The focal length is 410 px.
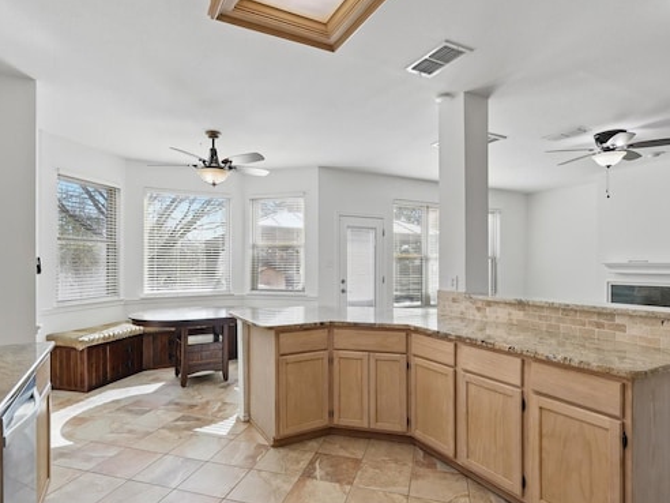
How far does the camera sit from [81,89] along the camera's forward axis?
3351 millimetres

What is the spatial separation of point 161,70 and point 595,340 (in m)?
3.38

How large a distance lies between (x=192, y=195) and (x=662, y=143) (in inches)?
214

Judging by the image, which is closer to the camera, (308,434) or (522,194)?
(308,434)

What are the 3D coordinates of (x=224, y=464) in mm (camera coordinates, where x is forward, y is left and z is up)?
(2721, 752, -1436)

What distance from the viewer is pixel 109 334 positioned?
14.8ft

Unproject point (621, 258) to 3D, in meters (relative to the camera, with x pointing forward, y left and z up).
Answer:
(6.36, -4.32, -0.11)

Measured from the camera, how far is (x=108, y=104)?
367 centimetres

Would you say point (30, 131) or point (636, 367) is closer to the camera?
point (636, 367)

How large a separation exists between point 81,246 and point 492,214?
22.4 feet

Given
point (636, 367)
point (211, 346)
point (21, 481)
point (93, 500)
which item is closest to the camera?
point (21, 481)

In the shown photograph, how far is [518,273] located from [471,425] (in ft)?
20.7

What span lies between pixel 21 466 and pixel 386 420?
2258 mm

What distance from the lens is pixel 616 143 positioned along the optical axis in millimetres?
3873

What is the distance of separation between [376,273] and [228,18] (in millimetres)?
4732

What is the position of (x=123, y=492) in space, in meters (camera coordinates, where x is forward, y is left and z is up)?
(2.35, 1.25, -1.42)

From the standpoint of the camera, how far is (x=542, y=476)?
208 centimetres

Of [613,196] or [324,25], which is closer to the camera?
[324,25]

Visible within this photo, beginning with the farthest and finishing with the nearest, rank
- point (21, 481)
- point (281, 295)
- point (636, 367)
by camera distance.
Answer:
point (281, 295)
point (636, 367)
point (21, 481)

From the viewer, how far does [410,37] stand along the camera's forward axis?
261 cm

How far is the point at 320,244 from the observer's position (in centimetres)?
610

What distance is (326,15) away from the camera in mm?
2513

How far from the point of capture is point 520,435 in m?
2.18
